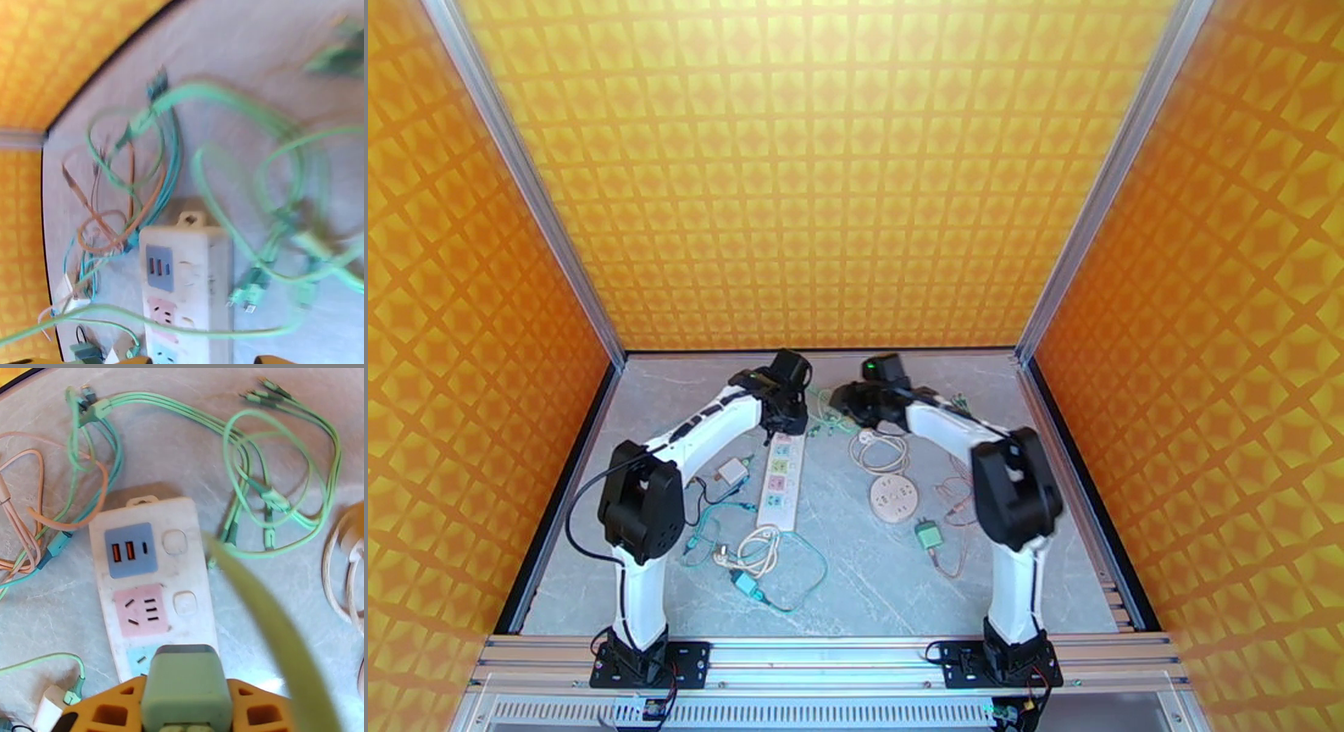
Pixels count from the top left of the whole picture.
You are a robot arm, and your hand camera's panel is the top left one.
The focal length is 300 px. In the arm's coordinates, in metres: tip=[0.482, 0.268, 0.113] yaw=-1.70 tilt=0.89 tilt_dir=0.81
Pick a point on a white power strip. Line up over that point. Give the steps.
White power strip: pixel (187, 297)
Going straight down, the gripper lands at: (326, 292)
Gap right in the picture ≈ -0.091 m
Gap up in the picture ≈ -0.012 m
Picture right, in the arm's axes = (cos(yaw), sin(yaw)) = (cos(-1.70), sin(-1.70)) = (-0.129, -0.992)
Picture up, in the arm's axes = (-sin(yaw), cos(yaw)) = (0.992, -0.129)
Move = gap right × picture right + gap up × picture up = -0.091 × (-0.129, -0.992) + (-0.012) × (0.992, -0.129) = (0.000, 0.092) m
Goal = tip + move = (0.482, 0.268) + (0.000, 0.092) = (0.482, 0.360) m
Length of the move = √(0.000² + 0.092²) = 0.092 m
Lined up already (within 0.02 m)? 0.092 ≥ 0.02, so no
